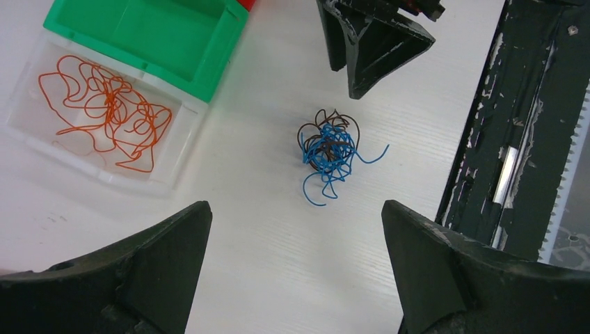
20 in forward along the gripper axis — would that still leave it short of the green box located at x=172, y=37? Write 1 for yes and 0 for no. 0
need to line the fingers up with the green box located at x=172, y=37, which way, left or right? I'd say left.
